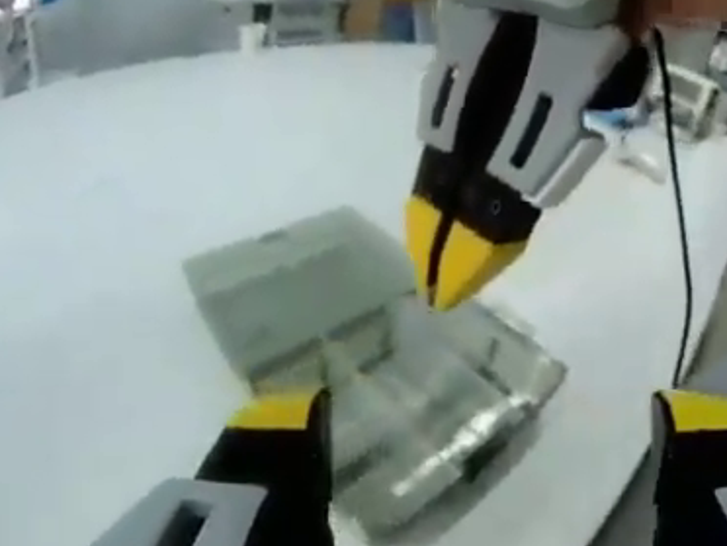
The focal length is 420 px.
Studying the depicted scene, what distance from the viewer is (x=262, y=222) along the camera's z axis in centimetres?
42.0

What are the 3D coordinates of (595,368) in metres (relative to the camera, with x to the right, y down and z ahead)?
(0.183, 0.084, 0.296)

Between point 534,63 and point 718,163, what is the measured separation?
3.756ft

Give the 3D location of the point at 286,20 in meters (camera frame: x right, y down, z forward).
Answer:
(-0.659, -1.715, 2.534)

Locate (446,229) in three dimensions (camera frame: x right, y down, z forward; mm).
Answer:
(32, -17, 159)

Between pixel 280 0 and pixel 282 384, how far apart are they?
2.957 m

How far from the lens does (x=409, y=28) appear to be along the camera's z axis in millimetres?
1408

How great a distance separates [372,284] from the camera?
33.3 centimetres

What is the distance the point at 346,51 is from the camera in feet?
3.612

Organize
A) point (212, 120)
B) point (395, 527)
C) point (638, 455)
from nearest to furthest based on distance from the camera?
point (395, 527), point (638, 455), point (212, 120)

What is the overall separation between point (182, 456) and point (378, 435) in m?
0.129

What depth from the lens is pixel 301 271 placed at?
34.2 centimetres

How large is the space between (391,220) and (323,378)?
220 millimetres

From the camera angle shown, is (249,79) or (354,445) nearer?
(354,445)

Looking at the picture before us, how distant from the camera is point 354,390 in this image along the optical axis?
0.814 ft

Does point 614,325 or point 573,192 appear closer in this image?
point 614,325

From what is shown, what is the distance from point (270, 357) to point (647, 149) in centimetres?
91.3

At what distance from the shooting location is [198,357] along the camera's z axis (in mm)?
289

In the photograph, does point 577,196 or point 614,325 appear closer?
point 614,325

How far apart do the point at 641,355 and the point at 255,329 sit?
32.0 centimetres

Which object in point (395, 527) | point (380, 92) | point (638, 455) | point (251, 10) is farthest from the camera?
point (251, 10)

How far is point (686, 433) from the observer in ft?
0.225

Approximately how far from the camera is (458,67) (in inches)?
5.50
